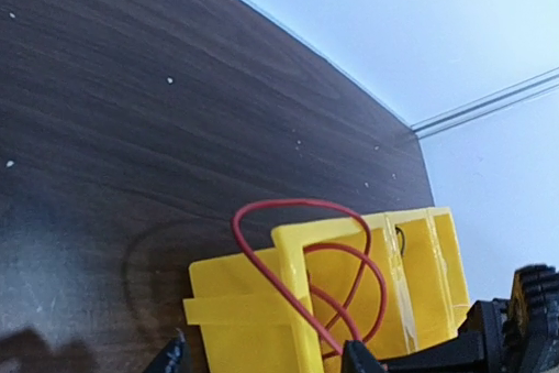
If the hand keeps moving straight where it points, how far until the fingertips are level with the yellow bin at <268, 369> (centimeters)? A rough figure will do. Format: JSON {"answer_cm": 4}
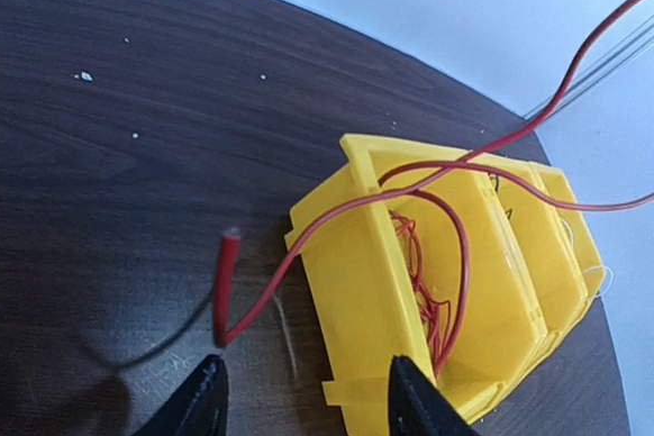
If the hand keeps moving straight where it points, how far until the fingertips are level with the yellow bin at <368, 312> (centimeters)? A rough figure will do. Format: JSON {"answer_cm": 7}
